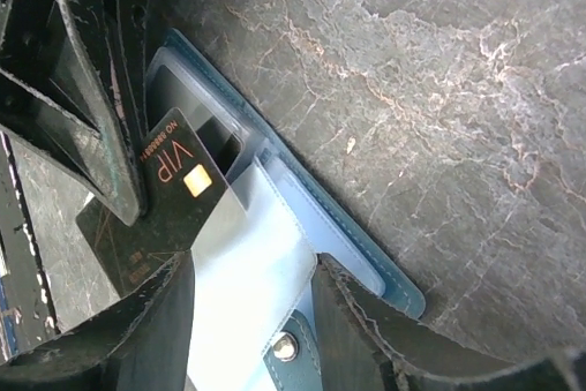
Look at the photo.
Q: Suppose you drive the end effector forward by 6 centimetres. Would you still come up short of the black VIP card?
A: Nope
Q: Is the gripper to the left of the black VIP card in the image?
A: Nope
